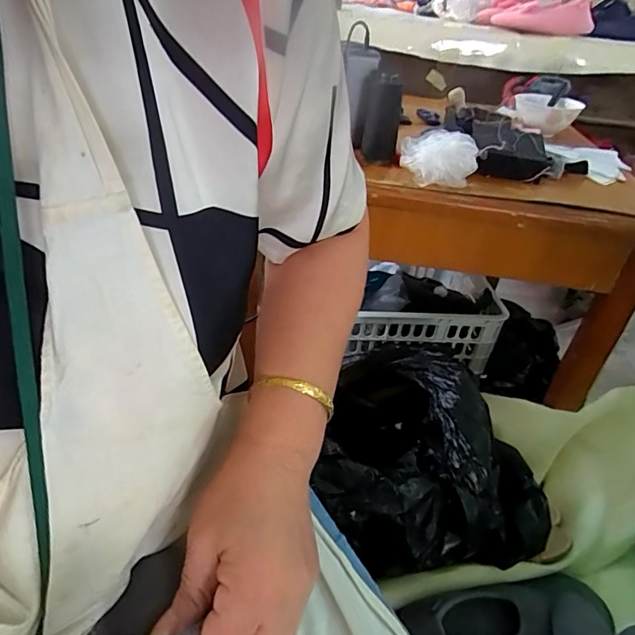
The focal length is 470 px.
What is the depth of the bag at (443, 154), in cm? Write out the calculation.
Endpoints: (399, 156), (477, 156)
Real span ≈ 10.4 cm
Apparent span = 477 - 399 = 78 px
Depth = focal length * real span / apparent span = 470 * 10.4 / 78 = 62.7 cm
